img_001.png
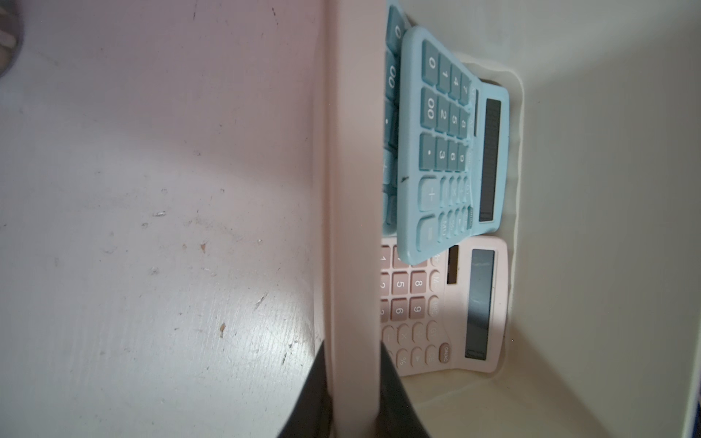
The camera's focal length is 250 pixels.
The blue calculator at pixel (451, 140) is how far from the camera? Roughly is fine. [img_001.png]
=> ~146 millimetres
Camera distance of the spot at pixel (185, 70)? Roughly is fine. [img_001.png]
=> ~171 millimetres
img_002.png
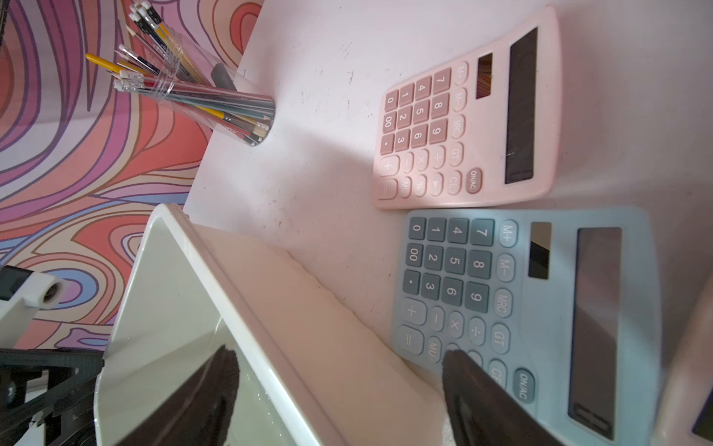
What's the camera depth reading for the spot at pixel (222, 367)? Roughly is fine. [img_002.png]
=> ~85 millimetres
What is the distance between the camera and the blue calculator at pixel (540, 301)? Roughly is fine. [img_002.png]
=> ~156 millimetres
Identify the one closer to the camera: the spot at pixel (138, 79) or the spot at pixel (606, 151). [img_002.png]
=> The spot at pixel (606, 151)
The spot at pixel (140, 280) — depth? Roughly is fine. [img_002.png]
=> ~242 millimetres
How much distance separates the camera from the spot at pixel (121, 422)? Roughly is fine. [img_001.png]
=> ~177 millimetres
